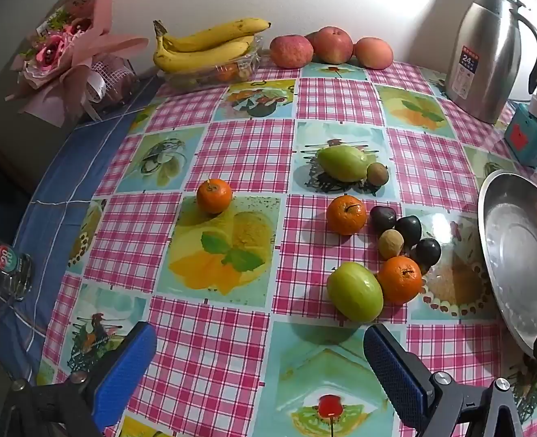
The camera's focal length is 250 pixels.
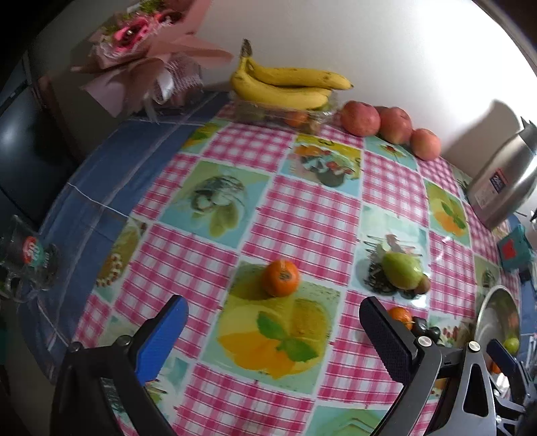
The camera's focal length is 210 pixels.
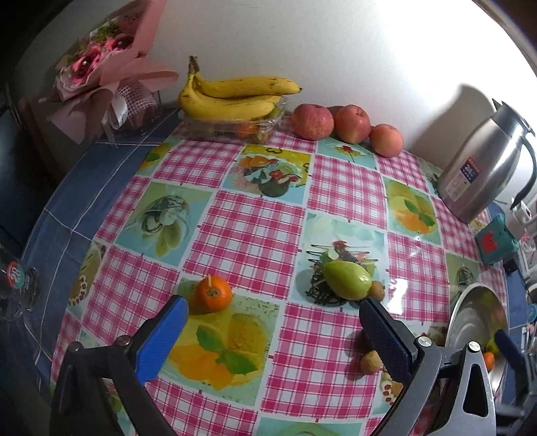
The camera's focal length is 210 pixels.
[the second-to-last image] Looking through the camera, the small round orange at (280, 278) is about 18.2cm away.
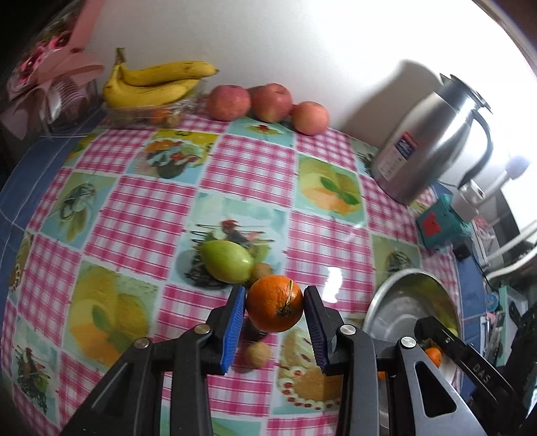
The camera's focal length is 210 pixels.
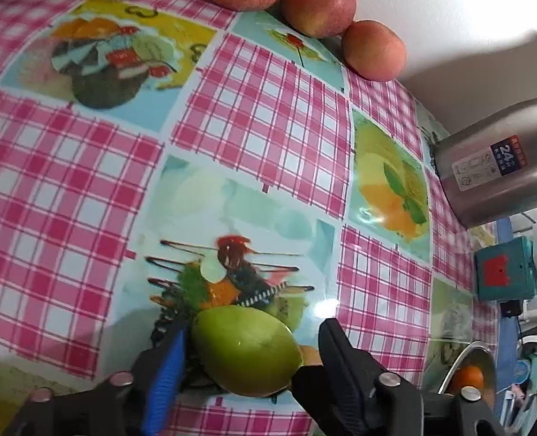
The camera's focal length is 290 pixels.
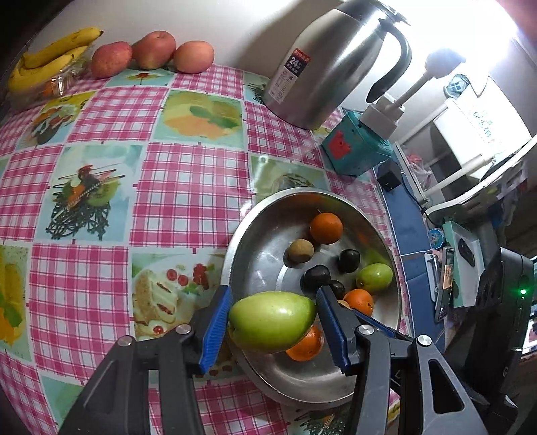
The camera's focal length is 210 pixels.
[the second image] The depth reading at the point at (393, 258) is 19.7cm.
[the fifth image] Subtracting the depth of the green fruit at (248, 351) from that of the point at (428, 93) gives 23.8cm.
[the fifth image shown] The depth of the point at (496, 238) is 39.6cm.
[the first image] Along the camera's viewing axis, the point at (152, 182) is 30.5cm out.
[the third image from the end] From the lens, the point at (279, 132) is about 34.5cm away.
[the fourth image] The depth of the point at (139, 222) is 20.9cm.
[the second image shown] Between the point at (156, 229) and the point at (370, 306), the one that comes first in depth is the point at (370, 306).
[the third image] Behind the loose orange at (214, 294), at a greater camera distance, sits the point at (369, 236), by 7.6cm.
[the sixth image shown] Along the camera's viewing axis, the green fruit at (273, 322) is 9.7cm out.
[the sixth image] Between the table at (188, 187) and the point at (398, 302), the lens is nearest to the table at (188, 187).
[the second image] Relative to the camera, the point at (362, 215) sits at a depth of 25.3cm.
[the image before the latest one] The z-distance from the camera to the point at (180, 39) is 17.0cm.
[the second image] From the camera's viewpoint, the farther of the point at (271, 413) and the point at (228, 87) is the point at (228, 87).
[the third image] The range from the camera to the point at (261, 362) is 17.8cm.
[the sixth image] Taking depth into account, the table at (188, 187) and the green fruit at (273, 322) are 15.7cm apart.
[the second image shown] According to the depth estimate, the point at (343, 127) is 35.2cm from the camera.
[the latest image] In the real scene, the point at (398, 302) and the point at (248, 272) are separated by 20.3cm, point to point.
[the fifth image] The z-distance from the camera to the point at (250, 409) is 12.6cm.
